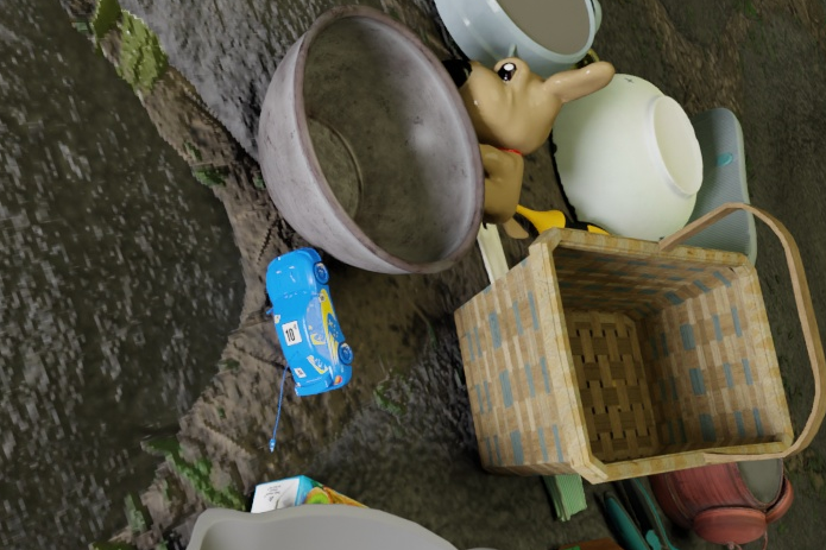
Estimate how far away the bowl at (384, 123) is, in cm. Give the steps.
Edges: (373, 8), (374, 272)
True size parallel to the image plane ~ 14.3 cm
Size in the image = sqrt((374 - 373)**2 + (272 - 8)**2) = 264 px
Focal length ~ 1090 px
Depth = focal length * true size / size in the image = 1090 * 14.3 / 264 = 59.0 cm
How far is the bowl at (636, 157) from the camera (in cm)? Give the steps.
Edges: (627, 74), (627, 237)
True size parallel to the image plane ~ 13.1 cm
Size in the image = 237 - 74 = 163 px
Depth = focal length * true size / size in the image = 1090 * 13.1 / 163 = 87.6 cm
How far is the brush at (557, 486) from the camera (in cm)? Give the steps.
Edges: (489, 224), (572, 515)
True size parallel to the image plane ~ 20.5 cm
Size in the image = sqrt((572 - 489)**2 + (515 - 224)**2) = 303 px
Depth = focal length * true size / size in the image = 1090 * 20.5 / 303 = 73.7 cm
